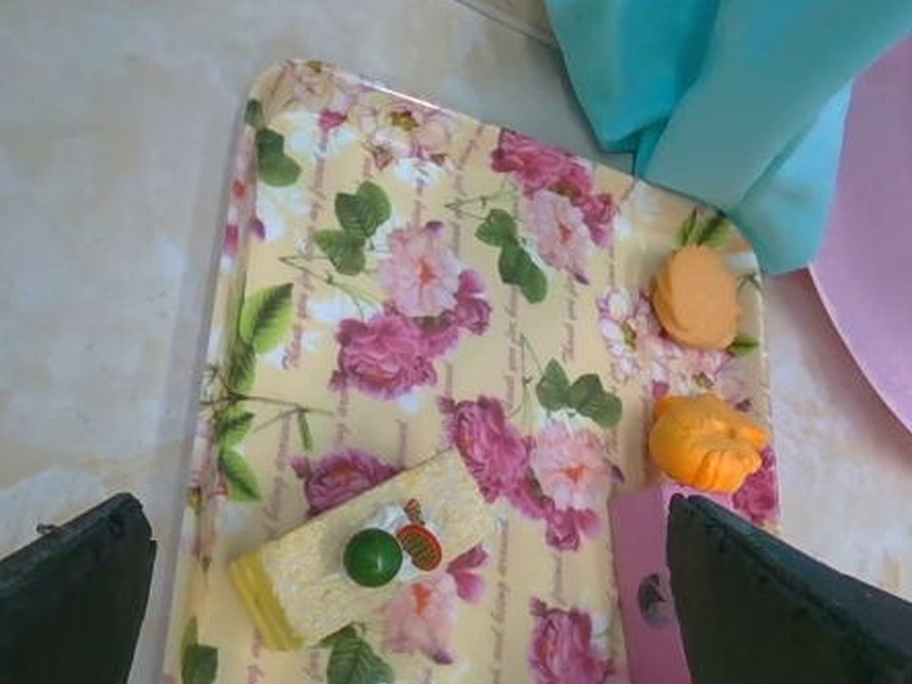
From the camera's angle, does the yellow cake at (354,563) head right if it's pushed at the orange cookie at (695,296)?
yes
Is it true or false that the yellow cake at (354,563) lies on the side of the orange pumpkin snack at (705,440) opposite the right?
true
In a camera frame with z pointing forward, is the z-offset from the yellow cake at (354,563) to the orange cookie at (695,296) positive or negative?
positive
